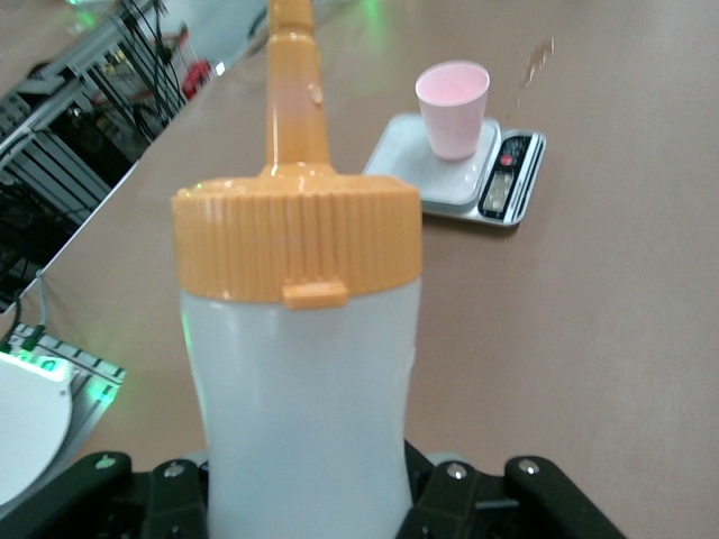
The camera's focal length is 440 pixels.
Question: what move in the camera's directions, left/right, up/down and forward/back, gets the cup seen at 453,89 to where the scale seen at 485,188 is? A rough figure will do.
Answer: right by 4 centimetres, down by 10 centimetres, forward by 3 centimetres

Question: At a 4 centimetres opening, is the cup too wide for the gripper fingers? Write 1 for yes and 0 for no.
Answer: 1

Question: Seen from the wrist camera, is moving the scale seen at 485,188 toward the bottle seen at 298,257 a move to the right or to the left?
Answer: left

